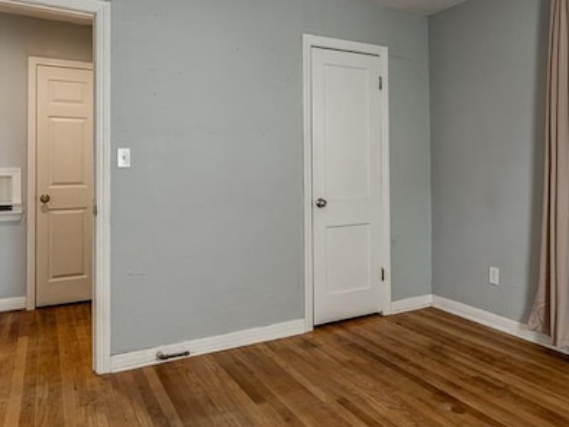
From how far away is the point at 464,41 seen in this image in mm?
3561

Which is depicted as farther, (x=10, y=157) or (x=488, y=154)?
(x=10, y=157)

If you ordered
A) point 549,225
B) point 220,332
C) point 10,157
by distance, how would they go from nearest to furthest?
1. point 549,225
2. point 220,332
3. point 10,157

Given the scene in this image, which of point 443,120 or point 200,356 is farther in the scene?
point 443,120

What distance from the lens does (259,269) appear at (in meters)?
3.42

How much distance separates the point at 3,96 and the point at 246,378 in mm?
3246

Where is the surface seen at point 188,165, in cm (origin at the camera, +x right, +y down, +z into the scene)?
(-60, -31, 317)

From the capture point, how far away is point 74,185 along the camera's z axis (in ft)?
15.2

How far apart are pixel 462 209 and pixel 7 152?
3.85m

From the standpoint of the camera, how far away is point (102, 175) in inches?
116

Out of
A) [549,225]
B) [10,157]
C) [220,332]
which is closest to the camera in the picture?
[549,225]

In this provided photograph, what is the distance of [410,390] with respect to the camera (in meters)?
2.61

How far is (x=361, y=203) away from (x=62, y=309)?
2740mm

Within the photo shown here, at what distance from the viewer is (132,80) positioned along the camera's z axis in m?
2.98

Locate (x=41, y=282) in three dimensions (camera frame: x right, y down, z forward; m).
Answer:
(-2.06, 0.57, 4.55)

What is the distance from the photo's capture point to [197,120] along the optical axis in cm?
317

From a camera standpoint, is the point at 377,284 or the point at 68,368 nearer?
the point at 68,368

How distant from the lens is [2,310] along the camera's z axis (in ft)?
14.6

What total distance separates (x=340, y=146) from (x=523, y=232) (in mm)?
1449

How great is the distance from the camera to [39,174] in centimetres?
450

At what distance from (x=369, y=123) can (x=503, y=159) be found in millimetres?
1055

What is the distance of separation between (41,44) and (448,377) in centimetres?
422

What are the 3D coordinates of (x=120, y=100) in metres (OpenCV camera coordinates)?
(-0.96, -0.68, 2.96)
